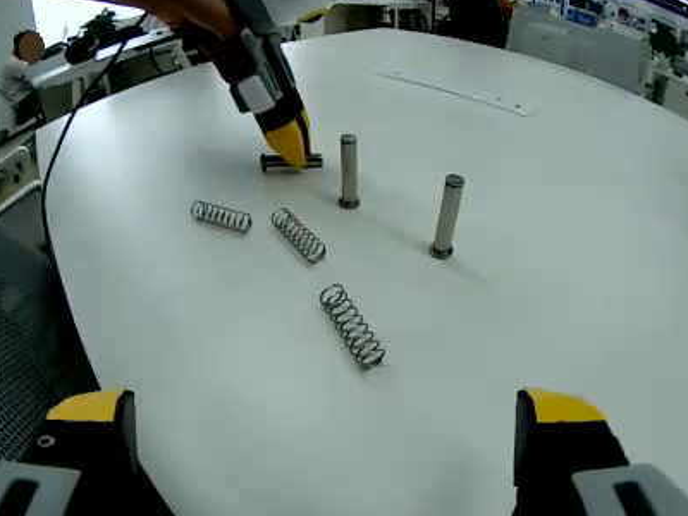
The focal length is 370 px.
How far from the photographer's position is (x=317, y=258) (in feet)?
0.78

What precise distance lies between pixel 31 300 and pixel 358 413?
0.25m

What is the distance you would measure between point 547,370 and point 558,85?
0.72 meters

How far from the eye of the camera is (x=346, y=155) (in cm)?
25.5

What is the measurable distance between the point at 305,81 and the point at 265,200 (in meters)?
0.37

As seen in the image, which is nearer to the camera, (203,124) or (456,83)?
(203,124)

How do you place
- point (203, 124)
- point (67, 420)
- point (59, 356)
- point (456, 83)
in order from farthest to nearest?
point (456, 83) > point (203, 124) > point (59, 356) > point (67, 420)

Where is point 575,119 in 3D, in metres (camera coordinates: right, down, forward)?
(0.373, -0.210, 0.464)

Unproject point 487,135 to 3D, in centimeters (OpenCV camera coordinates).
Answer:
(17.4, -14.4, 39.4)

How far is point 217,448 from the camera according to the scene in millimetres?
145

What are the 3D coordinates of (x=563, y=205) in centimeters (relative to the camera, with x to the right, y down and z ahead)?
(20.0, -4.3, 28.6)

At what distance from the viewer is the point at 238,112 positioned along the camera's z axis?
457 mm

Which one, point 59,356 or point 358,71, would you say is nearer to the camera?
point 59,356

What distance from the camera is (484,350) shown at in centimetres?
18.5

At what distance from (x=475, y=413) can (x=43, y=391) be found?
24.4cm

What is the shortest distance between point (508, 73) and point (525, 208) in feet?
1.82

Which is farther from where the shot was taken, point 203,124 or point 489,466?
point 203,124

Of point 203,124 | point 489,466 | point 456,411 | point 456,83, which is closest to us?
point 489,466

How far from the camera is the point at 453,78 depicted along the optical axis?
1.935 ft

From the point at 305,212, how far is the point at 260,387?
15.0 cm

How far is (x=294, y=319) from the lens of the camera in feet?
0.67

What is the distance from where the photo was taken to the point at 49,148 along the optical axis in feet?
1.39

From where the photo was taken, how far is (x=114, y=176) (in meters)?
0.34
